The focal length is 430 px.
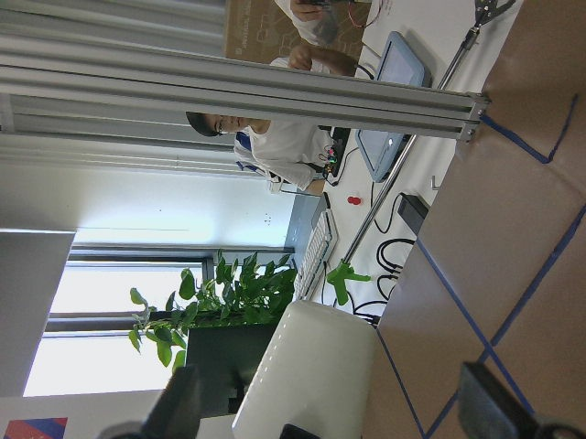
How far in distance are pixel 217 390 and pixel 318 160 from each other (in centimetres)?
96.9

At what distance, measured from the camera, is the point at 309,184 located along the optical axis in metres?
1.809

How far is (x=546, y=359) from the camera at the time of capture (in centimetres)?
49.0

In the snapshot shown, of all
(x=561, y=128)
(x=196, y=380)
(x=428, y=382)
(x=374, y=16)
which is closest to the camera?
(x=196, y=380)

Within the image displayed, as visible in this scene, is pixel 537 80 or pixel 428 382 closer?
pixel 537 80

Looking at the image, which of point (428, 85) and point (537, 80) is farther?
point (428, 85)

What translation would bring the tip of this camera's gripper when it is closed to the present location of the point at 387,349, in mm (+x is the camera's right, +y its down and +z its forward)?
(174, 203, 691)

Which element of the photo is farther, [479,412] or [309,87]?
[309,87]

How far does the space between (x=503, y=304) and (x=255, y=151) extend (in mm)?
1296

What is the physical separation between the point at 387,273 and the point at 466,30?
1.770ft

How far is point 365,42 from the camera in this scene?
1.188 metres

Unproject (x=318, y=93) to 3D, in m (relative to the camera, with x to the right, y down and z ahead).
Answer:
(0.029, -0.158, 0.533)

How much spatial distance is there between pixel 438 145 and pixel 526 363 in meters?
0.447

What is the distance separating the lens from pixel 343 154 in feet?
4.297

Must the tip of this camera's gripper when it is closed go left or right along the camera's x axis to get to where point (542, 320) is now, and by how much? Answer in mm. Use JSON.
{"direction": "right", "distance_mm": 278}

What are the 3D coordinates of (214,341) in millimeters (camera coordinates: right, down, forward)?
(-199, 304, 1058)

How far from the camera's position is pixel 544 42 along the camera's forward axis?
50.8cm

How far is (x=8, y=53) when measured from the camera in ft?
1.456

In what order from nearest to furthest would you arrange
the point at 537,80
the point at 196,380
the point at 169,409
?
the point at 169,409, the point at 196,380, the point at 537,80

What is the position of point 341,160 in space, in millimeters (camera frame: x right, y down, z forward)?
(146, -184, 1323)

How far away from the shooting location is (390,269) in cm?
89.3

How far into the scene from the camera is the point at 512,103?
0.554 metres

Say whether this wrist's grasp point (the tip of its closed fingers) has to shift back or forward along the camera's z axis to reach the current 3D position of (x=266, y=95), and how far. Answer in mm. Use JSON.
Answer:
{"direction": "forward", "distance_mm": 361}

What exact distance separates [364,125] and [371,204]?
54.9 cm

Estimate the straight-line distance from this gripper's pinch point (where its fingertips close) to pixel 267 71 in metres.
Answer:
0.422

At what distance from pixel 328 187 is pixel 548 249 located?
0.970 meters

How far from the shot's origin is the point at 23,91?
18.22 inches
